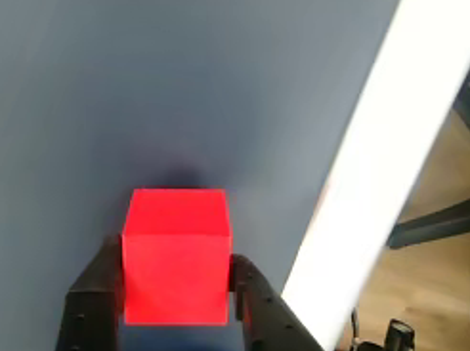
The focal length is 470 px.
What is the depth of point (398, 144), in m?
0.179
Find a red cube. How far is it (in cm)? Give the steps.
Pixel: (178, 229)
Edge pixels: (176, 189), (176, 325)
Span in pixels = 325 - 189 = 136 px
Actual span ≈ 4.2 cm
Distance = focal length × actual span / span in pixels = 470 × 4.2 / 136 = 14.5 cm
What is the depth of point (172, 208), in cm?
14.9
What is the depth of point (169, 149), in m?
0.173
